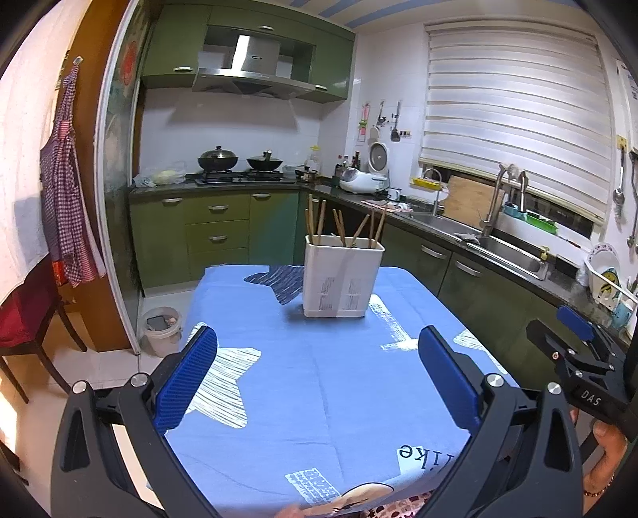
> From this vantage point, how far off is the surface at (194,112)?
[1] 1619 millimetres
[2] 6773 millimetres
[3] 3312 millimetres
[1] 1619 millimetres
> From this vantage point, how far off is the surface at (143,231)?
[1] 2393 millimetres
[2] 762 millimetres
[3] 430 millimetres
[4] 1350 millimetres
[4] 1350 millimetres
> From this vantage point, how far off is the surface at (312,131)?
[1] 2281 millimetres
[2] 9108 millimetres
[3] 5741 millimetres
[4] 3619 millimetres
[1] 2281 millimetres
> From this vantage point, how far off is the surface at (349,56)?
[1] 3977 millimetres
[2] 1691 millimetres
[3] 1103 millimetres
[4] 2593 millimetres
[2] 1691 millimetres
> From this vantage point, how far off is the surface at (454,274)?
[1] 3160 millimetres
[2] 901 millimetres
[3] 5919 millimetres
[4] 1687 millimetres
[2] 901 millimetres
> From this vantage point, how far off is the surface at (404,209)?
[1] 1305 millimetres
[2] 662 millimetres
[1] 1305 millimetres
